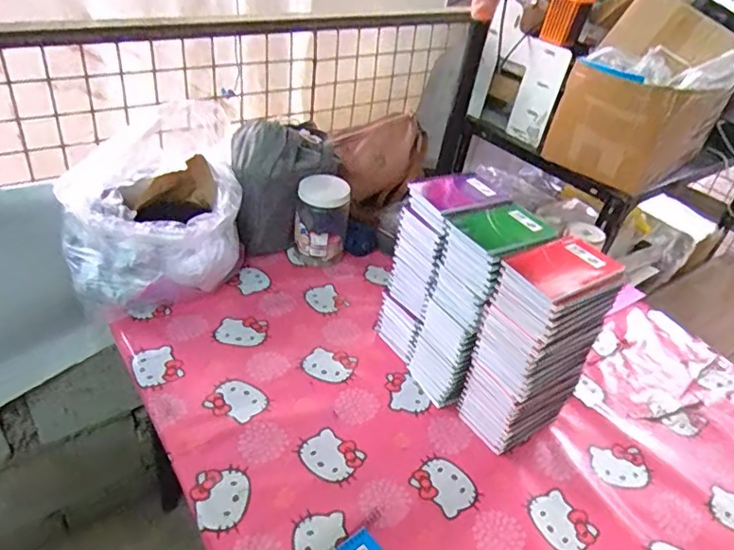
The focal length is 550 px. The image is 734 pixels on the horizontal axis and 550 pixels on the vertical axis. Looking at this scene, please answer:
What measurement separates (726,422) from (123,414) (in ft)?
3.789

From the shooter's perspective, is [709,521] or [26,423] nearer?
[709,521]

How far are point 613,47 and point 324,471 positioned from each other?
0.946m

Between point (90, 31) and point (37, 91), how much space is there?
121 millimetres

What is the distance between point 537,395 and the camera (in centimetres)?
71.7

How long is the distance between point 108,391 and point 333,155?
68.4cm

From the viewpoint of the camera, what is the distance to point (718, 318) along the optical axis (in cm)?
151.9

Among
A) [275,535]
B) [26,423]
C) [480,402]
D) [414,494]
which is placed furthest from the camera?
[26,423]

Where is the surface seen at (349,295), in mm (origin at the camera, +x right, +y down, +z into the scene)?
(-33, 37, 1008)

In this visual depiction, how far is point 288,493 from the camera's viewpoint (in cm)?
68.5

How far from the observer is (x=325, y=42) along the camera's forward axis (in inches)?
43.77

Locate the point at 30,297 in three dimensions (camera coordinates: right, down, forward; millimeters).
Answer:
(-598, 39, 961)

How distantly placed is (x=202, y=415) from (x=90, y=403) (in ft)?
1.700

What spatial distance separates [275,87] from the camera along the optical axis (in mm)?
1108

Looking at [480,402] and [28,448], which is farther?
[28,448]

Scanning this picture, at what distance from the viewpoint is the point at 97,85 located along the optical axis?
4.500 feet

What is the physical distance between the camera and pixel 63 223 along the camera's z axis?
885 millimetres

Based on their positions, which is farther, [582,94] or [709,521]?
[582,94]

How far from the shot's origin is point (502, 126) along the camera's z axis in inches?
53.95

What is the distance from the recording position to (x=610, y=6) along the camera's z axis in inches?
49.02

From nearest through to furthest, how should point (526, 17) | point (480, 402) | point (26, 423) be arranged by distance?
point (480, 402)
point (26, 423)
point (526, 17)

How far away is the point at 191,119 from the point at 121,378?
1.841 feet

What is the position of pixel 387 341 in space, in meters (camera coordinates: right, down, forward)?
(0.034, 0.113, 0.925)
